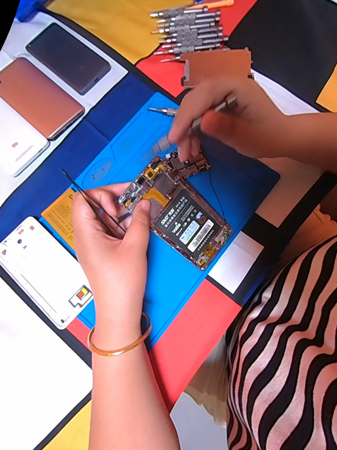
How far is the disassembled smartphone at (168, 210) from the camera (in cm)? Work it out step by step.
Edge pixels: (144, 167), (230, 235)
Actual size across the view ≈ 13.2 cm
Size in the image = √((230 - 144)² + (235 - 167)²) = 110 px
Focal length ≈ 210 px
Depth = focal length × actual size / size in the image = 210 × 13.2 / 110 = 25.2 cm
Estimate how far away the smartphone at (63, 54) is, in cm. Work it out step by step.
Edge pixels: (39, 34), (97, 82)
Actual size across the view ≈ 12.4 cm
Size in the image = √((97 - 39)² + (82 - 34)²) = 75 px
Depth = focal length × actual size / size in the image = 210 × 12.4 / 75 = 34.7 cm
